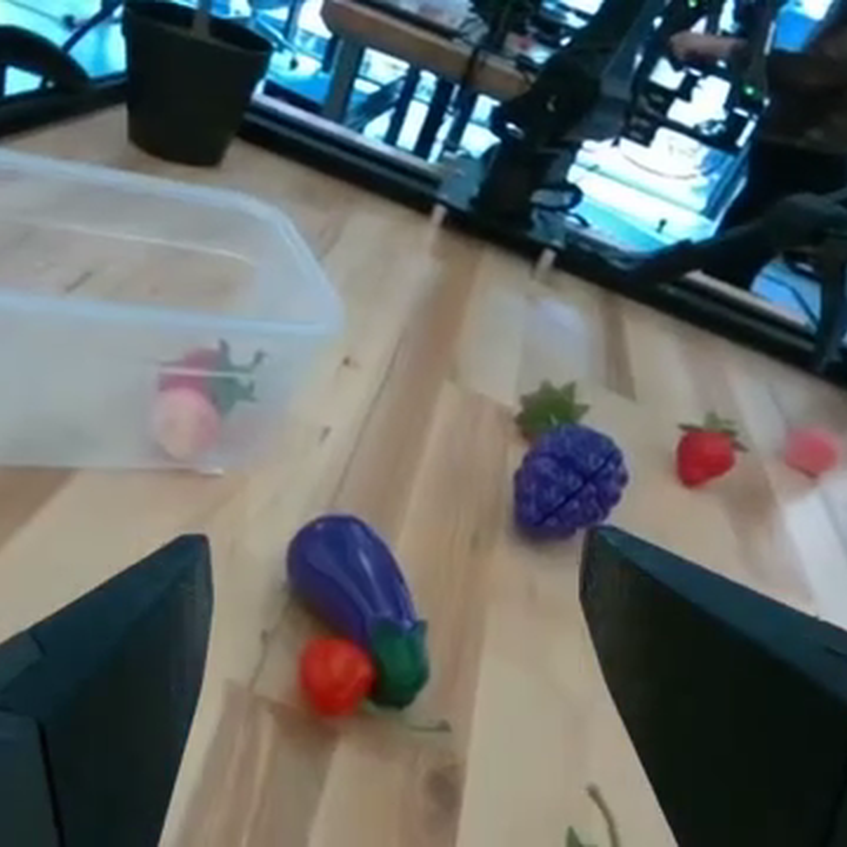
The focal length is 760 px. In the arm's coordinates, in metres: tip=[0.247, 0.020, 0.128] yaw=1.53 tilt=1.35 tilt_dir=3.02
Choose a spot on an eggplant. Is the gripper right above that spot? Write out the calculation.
Eggplant: pixel (356, 579)
Spot straight below the gripper: below the image
Error right in the image ≈ 0.040 m
Error up in the image ≈ 0.116 m
Image right, in the arm's axes = (cos(yaw), sin(yaw)) = (cos(1.53), sin(1.53)) = (0.041, 0.999)
Image up, in the arm's axes = (-sin(yaw), cos(yaw)) = (-0.999, 0.041)
Move = error right × image right + error up × image up = 0.040 × (0.041, 0.999) + 0.116 × (-0.999, 0.041) = (-0.114, 0.045) m
New position = tip + move = (0.247, 0.020) + (-0.114, 0.045) = (0.133, 0.065) m
Length of the move = √((-0.114)² + 0.045²) = 0.123 m
Lined up (within 0.02 m)? 0.123 ≥ 0.02, so no
